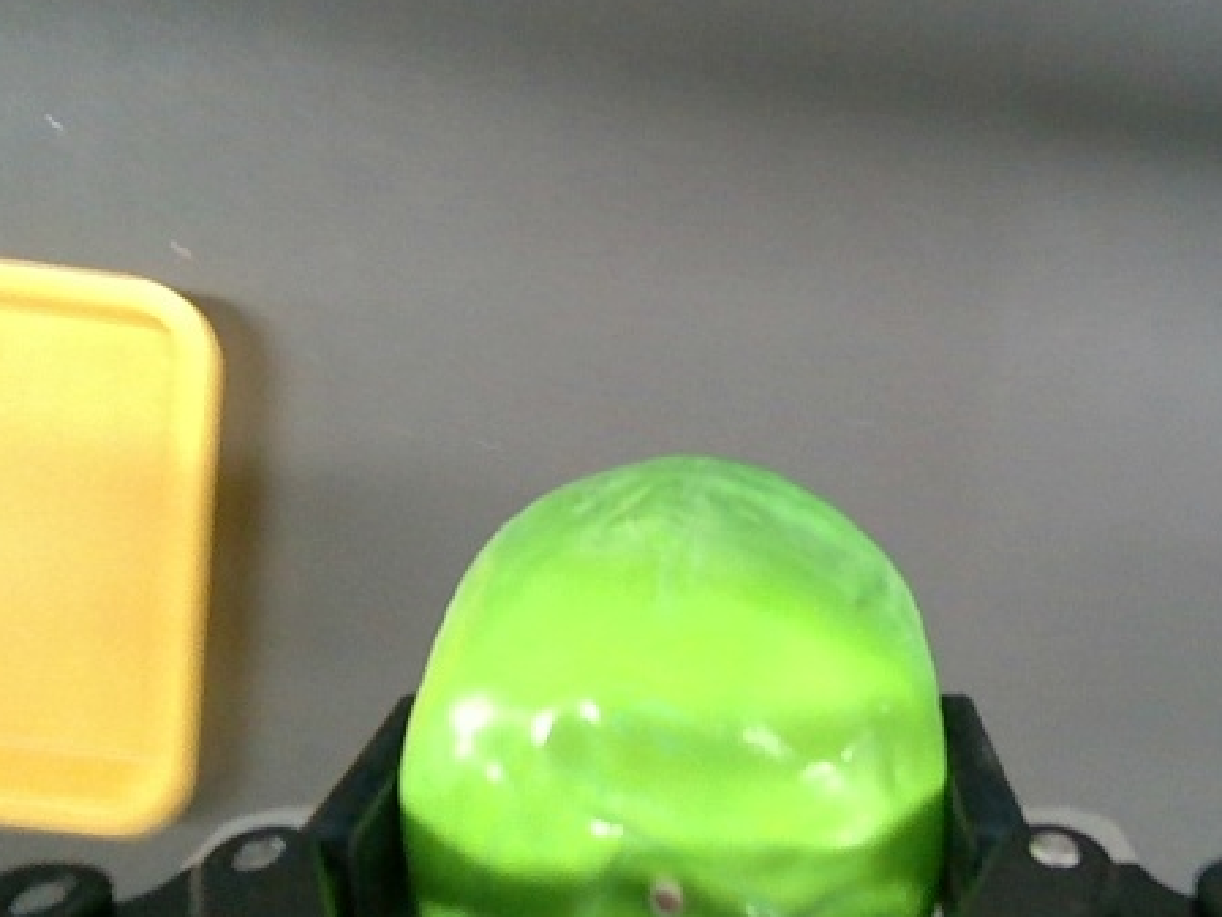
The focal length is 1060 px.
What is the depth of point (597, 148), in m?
0.499
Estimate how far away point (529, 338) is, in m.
0.507
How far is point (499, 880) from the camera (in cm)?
11.5
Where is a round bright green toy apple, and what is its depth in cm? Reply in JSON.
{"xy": [676, 752], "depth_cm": 11.4}
